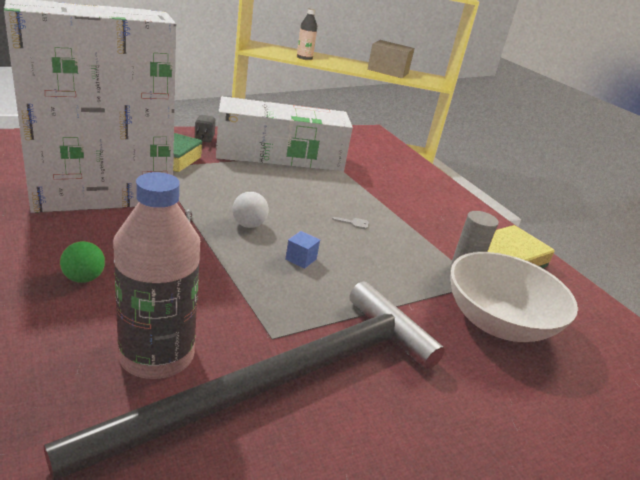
Depth check: which is nearer the camera, the surface at <205, 127> or the cylinder near <476, 234>?
the cylinder near <476, 234>

How far away does the surface at <471, 238> sit from the point where this was shot? No need to be exact. Say it as you would aloud.
twenty-five inches

From the camera, how far is the ball near <250, 209>? No need to be exact. Say it as you would aloud.
twenty-six inches

